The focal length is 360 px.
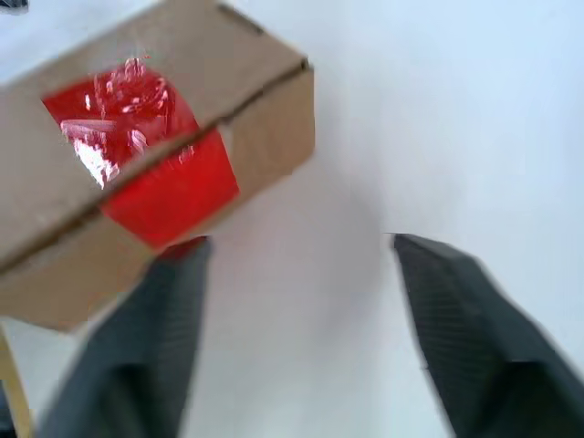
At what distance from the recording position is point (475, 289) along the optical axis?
0.222 feet

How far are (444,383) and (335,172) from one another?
109 millimetres

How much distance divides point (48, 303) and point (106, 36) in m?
0.109

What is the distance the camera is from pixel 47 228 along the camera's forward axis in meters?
0.104

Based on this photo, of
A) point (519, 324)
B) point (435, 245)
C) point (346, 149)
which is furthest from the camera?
point (346, 149)

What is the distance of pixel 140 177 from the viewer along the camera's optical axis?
111mm

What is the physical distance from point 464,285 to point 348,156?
110mm

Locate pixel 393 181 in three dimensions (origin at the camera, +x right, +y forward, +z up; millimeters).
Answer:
(49, 163, 16)

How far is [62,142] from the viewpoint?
118mm

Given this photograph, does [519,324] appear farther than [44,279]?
No

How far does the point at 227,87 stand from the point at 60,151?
59mm

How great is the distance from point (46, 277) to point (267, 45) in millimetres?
109

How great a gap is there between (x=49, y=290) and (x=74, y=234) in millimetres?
24

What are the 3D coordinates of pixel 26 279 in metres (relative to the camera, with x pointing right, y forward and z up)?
(-0.079, 0.107, -0.019)

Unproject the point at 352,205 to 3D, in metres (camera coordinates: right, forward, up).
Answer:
(0.029, 0.158, 0.005)

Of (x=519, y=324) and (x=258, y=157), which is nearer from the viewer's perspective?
(x=519, y=324)

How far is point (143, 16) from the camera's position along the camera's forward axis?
5.95 inches

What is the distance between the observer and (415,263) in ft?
0.293

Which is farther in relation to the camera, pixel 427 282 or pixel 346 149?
pixel 346 149

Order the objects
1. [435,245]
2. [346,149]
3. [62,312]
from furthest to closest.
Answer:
[346,149] → [62,312] → [435,245]

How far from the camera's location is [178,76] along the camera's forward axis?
5.04 inches

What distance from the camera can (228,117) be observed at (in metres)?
0.119

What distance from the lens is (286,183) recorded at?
0.167 meters
